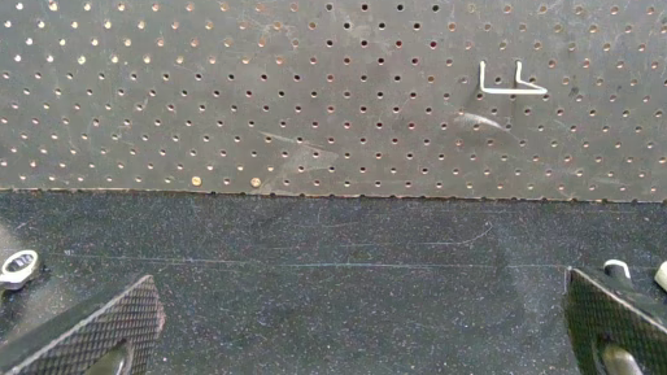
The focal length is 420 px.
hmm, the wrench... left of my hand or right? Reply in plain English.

The side of the gripper that the wrench is on is the left.

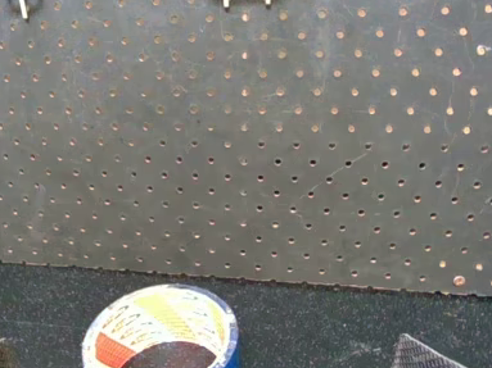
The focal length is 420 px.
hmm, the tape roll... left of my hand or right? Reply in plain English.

The side of the gripper that the tape roll is on is the left.

